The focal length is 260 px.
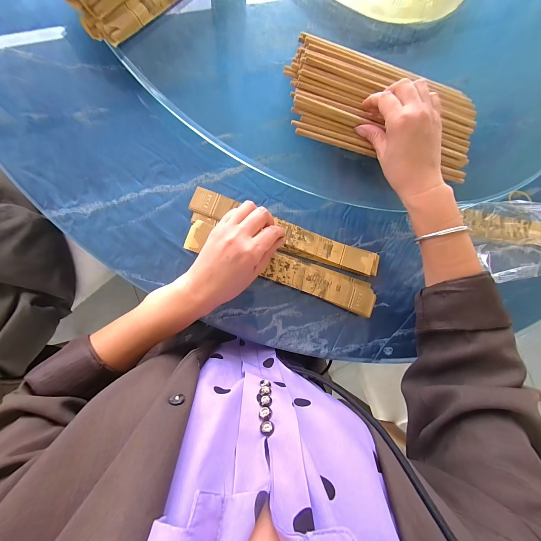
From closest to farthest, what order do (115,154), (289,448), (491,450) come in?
1. (289,448)
2. (491,450)
3. (115,154)

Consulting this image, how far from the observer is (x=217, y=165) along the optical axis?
0.356 meters

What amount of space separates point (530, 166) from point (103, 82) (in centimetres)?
64.8

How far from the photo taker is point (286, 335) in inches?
13.80

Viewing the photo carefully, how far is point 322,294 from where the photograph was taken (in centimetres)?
34.5

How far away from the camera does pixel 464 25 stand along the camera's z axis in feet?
1.387

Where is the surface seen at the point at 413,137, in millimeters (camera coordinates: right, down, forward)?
(158, -147, 282)

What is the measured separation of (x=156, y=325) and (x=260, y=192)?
0.724ft

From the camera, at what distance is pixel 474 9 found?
43.0 centimetres

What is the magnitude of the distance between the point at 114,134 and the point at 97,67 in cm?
9.6

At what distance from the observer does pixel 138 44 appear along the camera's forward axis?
31.7cm

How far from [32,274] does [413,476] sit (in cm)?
67.0

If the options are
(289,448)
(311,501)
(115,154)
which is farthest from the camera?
(115,154)

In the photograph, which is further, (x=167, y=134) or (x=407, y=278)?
(x=407, y=278)

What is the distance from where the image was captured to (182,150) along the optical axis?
13.85 inches

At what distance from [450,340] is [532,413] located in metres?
0.087

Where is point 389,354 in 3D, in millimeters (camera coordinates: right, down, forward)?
(174, 123, 372)

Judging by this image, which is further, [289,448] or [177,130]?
[177,130]

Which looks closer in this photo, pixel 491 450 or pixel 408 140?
pixel 491 450

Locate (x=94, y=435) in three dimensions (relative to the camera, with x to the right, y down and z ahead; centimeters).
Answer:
(-12.6, 11.8, 18.3)

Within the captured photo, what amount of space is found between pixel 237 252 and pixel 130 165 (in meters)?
0.205

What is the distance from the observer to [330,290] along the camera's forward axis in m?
0.347

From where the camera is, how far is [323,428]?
22.5cm
